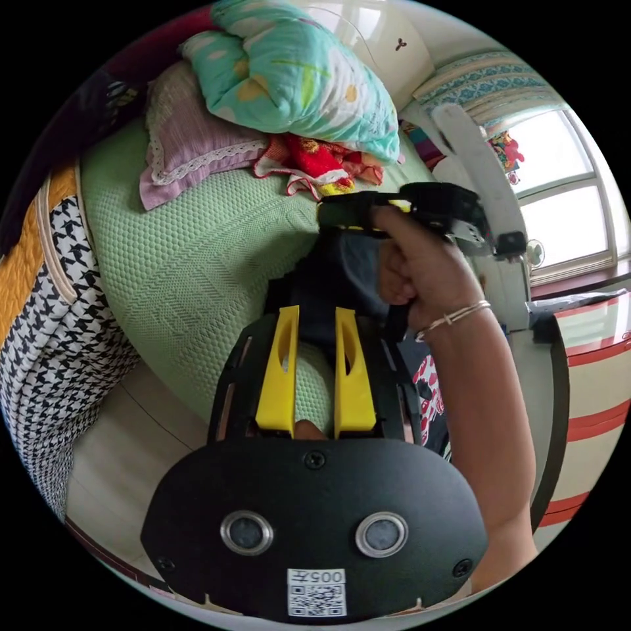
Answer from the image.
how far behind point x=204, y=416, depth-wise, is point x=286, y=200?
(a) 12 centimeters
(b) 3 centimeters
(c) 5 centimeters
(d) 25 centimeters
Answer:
c
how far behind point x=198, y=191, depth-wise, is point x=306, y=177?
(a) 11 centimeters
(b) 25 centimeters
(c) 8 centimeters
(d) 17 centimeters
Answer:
c
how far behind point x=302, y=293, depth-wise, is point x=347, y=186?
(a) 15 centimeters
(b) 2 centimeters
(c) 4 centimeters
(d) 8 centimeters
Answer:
d
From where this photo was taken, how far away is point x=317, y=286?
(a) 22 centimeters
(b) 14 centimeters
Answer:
a
